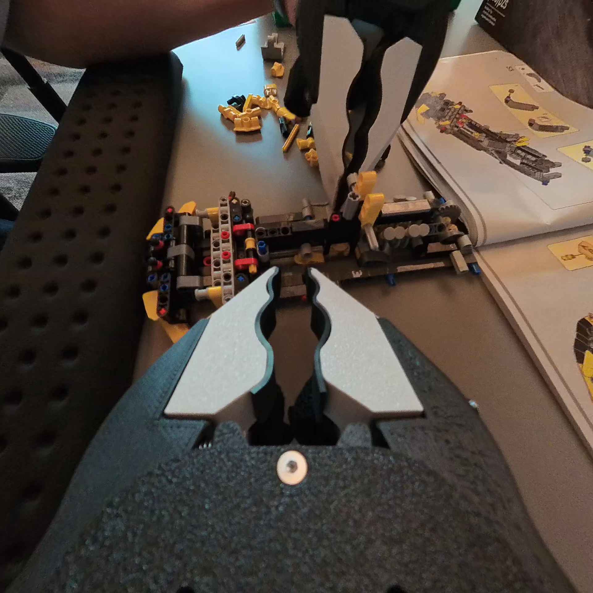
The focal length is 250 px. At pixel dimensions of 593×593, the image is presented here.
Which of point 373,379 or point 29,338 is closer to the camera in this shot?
point 373,379

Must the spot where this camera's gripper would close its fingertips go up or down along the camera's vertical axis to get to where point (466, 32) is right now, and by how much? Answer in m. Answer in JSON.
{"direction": "up", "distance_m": 0.339}

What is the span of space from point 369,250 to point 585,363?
0.15 meters

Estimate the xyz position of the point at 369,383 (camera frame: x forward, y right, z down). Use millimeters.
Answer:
(71, 21, 25)

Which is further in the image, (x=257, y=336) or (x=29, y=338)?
(x=29, y=338)

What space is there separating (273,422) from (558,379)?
0.18 m

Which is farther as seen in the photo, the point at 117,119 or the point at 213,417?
the point at 117,119

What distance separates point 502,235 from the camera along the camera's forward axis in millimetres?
185

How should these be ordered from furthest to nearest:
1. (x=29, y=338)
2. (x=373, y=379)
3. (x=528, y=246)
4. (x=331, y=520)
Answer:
(x=528, y=246)
(x=29, y=338)
(x=373, y=379)
(x=331, y=520)

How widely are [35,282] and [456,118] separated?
392 millimetres

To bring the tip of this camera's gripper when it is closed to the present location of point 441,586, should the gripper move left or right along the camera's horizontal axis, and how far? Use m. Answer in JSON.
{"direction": "right", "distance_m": 0.022}

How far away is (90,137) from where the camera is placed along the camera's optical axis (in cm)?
21.8

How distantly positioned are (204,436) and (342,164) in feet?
0.56

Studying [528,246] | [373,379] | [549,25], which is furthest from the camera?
[549,25]

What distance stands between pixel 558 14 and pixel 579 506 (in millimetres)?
444

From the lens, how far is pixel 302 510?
4.4 cm

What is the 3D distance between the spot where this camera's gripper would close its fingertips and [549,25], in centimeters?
40.9

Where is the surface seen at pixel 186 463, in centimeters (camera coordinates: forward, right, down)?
(5.0, -2.2, 3.4)

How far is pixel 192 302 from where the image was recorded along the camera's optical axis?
177mm

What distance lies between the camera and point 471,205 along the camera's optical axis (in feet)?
0.63

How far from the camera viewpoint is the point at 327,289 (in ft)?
0.37

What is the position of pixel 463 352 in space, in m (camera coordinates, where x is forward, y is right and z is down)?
(0.165, 0.111, 0.037)

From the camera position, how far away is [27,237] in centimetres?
17.6

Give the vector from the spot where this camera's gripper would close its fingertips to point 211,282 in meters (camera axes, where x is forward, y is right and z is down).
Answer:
(0.015, -0.056, 0.005)

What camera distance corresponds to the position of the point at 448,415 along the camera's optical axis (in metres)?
0.06

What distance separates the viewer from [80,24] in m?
0.23

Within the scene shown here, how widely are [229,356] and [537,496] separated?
0.18 m
